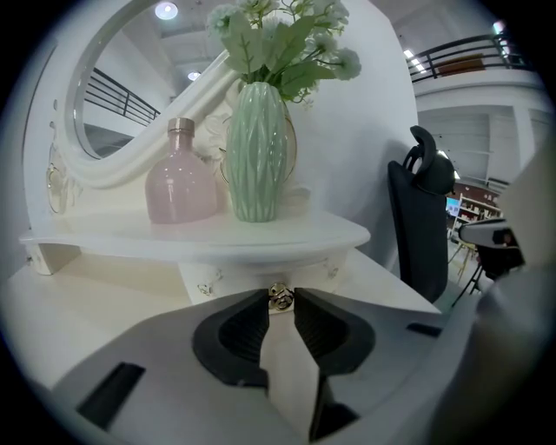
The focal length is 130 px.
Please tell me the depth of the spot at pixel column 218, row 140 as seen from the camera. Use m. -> 0.159
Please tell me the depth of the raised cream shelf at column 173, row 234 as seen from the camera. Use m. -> 0.085
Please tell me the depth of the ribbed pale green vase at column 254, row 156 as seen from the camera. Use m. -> 0.098
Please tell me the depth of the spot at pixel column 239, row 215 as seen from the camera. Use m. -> 0.123
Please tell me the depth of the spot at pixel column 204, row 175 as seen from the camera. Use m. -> 0.117
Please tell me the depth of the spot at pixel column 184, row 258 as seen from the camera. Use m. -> 0.070
